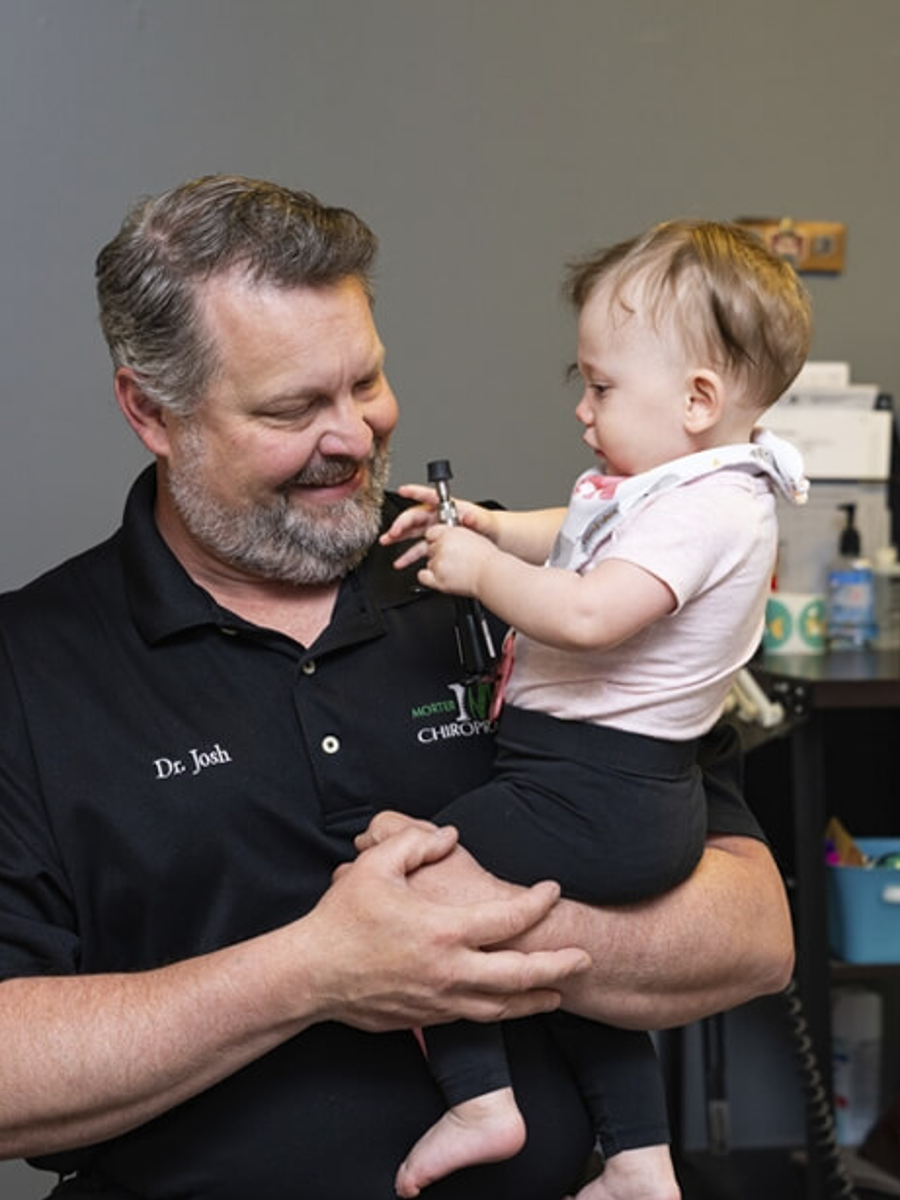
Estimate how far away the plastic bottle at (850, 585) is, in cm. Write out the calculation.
Opposite edges: (850, 503), (850, 650)
Actual size ≈ 26.5 cm
Size in pixels = 650 − 503 = 147 px
Focal length ≈ 1650 px
Depth = focal length × actual size / size in pixels = 1650 × 26.5 / 147 = 297.4 cm
